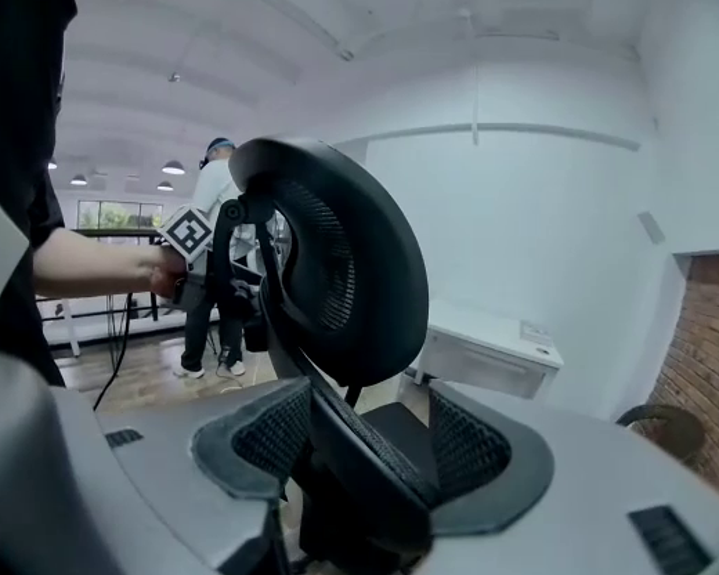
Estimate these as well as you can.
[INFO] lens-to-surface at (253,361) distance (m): 1.77
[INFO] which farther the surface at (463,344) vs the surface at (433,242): surface at (433,242)
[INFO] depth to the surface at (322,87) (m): 2.13
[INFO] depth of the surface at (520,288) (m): 1.22
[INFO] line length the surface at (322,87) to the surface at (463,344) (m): 3.37
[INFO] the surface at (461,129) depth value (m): 1.31
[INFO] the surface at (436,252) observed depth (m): 1.58
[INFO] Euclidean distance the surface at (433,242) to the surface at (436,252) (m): 0.08
